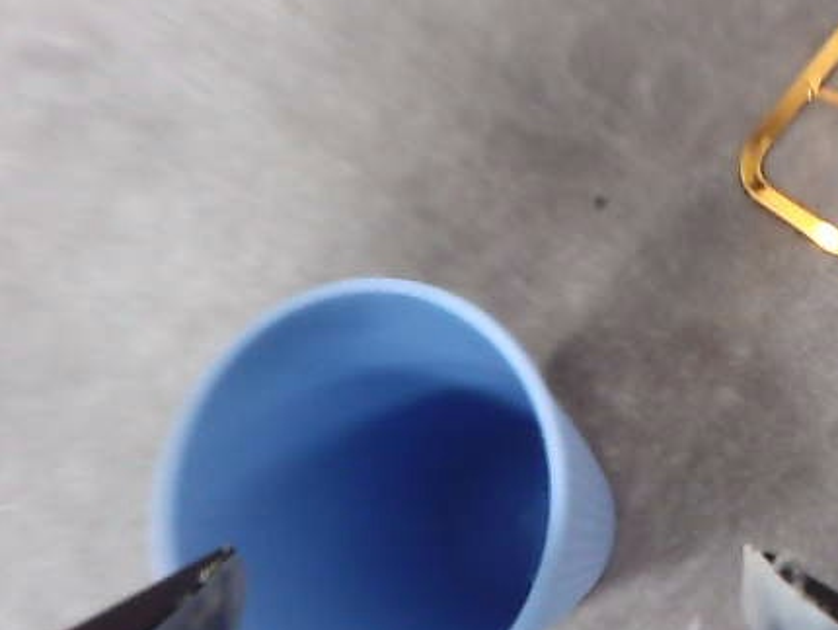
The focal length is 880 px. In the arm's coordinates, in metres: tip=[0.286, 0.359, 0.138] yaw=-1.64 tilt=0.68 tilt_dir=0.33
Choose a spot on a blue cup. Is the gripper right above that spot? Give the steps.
Blue cup: at (410, 502)
Spot straight below the gripper: (538, 577)
Offset right in the image ≈ -0.060 m
Offset up in the image ≈ 0.025 m
Image right, in the arm's axes = (cos(yaw), sin(yaw)) = (cos(-1.64), sin(-1.64)) = (-0.069, -0.998)
Image up, in the arm's axes = (-sin(yaw), cos(yaw)) = (0.998, -0.069)
Move = offset right × image right + offset up × image up = -0.060 × (-0.069, -0.998) + 0.025 × (0.998, -0.069) = (0.029, 0.058) m
Goal = tip + move = (0.286, 0.359) + (0.029, 0.058) = (0.315, 0.417) m
Distance to move = √(0.029² + 0.058²) = 0.065 m
Lined up (within 0.02 m)? 0.065 ≥ 0.02, so no
